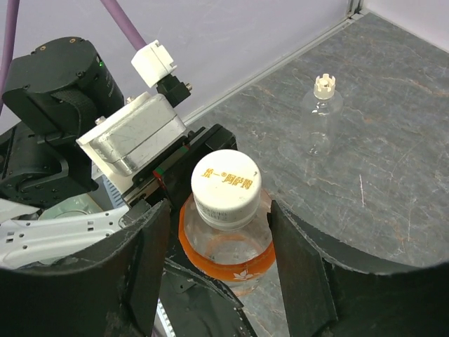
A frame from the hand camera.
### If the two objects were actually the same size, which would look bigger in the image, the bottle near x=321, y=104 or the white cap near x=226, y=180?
the white cap

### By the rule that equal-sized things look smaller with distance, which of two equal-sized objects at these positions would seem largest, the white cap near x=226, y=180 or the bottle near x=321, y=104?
the white cap

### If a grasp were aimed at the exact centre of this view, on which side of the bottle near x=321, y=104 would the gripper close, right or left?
left

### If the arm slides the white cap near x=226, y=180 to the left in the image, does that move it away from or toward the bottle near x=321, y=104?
away from

